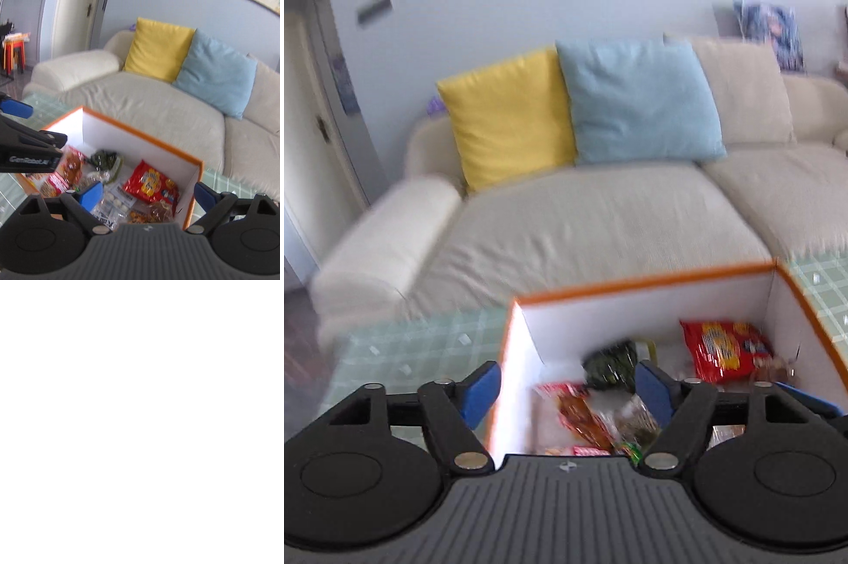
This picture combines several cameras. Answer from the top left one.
Input: The shiny red crisp bag @ (151, 183): less than 40cm from camera?
Output: yes
Input: Please compare the spot at pixel (74, 16) and the dark green packet @ (105, 159) and say which is nearer to the camera.
Output: dark green packet @ (105, 159)
Input: For this image, determine the depth of the spot at pixel (130, 16). In centimetres, please. Leave out the unit.
Output: 111.2
